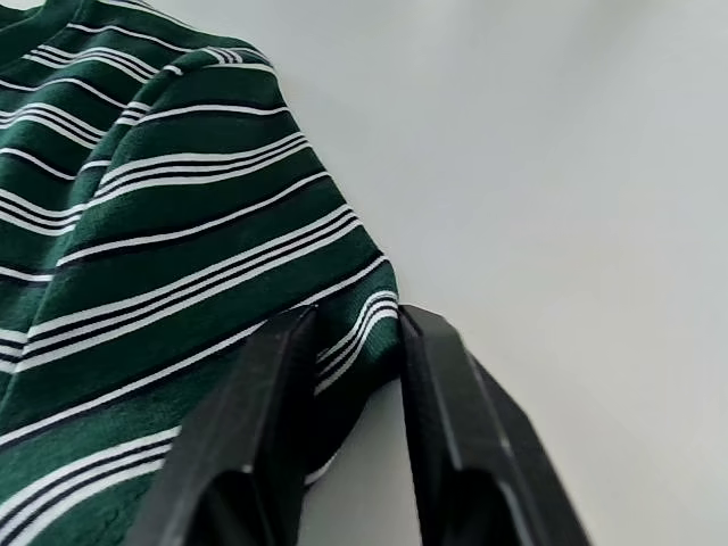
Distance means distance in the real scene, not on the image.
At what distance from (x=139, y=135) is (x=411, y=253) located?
0.089m

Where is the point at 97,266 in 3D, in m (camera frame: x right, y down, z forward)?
(-0.066, -0.007, 0.087)

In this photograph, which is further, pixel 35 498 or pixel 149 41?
pixel 149 41

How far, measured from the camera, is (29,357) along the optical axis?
0.253 feet

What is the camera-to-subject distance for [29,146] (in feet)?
0.337

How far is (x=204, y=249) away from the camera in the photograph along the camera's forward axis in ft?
0.323

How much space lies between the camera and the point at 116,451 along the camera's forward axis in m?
0.073

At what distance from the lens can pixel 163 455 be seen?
7.4 centimetres

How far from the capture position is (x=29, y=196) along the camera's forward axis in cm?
9.8

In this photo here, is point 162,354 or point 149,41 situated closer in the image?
point 162,354

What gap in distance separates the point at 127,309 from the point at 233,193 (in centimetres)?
4.5

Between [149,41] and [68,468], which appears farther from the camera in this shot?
[149,41]

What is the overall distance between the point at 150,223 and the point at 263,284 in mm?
34

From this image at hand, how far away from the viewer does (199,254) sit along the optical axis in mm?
98

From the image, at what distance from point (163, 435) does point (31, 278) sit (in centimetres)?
5.7

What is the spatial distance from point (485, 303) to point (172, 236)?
9.4 cm

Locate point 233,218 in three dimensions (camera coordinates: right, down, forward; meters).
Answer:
(-0.039, -0.023, 0.104)

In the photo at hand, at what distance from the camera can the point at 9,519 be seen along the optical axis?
6.4 centimetres

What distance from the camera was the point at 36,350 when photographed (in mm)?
78

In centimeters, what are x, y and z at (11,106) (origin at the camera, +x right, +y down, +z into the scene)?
(-12.6, -6.8, 12.0)

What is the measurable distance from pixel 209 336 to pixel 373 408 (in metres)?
0.047
